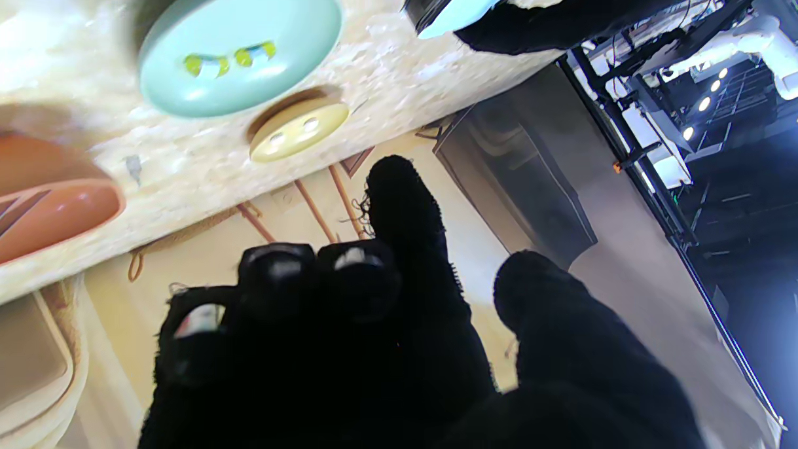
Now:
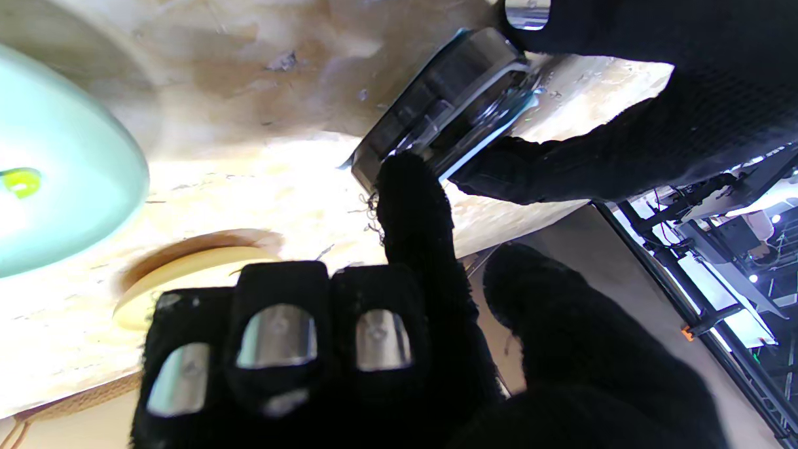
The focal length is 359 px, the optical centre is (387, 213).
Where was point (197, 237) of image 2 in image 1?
[300, 92]
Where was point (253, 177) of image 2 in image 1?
[350, 44]
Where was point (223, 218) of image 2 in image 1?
[321, 75]
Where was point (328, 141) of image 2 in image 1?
[397, 16]
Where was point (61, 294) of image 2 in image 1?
[220, 134]
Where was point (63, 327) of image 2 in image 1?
[204, 164]
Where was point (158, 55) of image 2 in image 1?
out of view
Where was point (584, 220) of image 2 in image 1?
[548, 81]
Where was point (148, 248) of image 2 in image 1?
[277, 98]
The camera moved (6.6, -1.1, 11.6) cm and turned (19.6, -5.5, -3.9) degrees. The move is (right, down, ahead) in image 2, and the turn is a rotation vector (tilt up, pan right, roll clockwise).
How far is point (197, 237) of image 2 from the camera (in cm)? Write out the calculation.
Match in image 1: (300, 92)
Lens distortion: small
With the camera's turn undone = (300, 92) rotated by (-19.6, 5.5, 3.9) degrees = (343, 216)
Shift in x = 343 - 197 = 146 px
Pixels from centre = 343 - 387 = -44 px
Depth = (focal length * move right - pixels from centre * move ahead) / shift = (359 * 6.6 - (-44) * 11.6) / 146 = (2369.4 - (-510.4)) / 146 = 2879.8 / 146 = 19.7 cm
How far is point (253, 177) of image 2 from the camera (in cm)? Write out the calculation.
Match in image 1: (350, 44)
Lens distortion: small
With the camera's turn undone = (350, 44) rotated by (-19.6, 5.5, 3.9) degrees = (393, 177)
Shift in x = 393 - 253 = 140 px
Pixels from centre = 393 - 387 = 6 px
Depth = (focal length * move right - pixels from centre * move ahead) / shift = (359 * 6.6 - 6 * 11.6) / 140 = (2369.4 - 69.6) / 140 = 2299.8 / 140 = 16.4 cm
